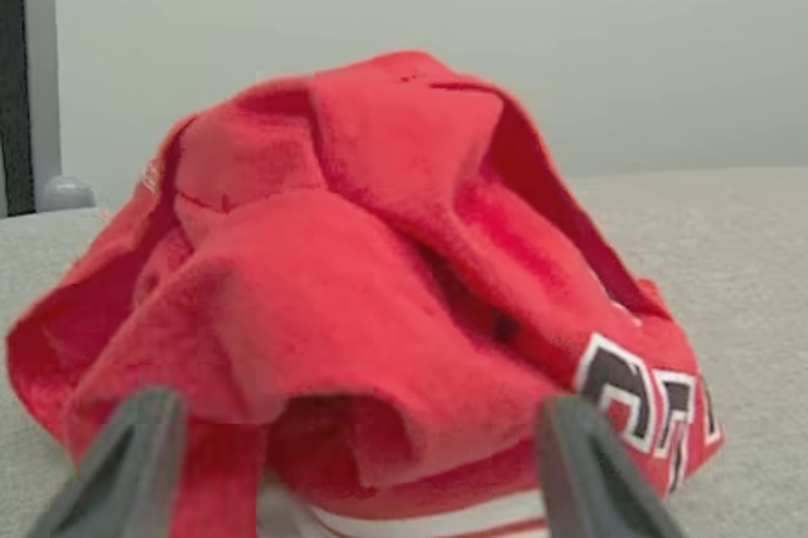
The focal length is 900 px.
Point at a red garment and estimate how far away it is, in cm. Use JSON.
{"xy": [352, 275], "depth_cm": 16.0}
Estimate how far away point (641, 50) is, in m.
0.826
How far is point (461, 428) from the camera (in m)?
0.161
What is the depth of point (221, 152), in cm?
19.3
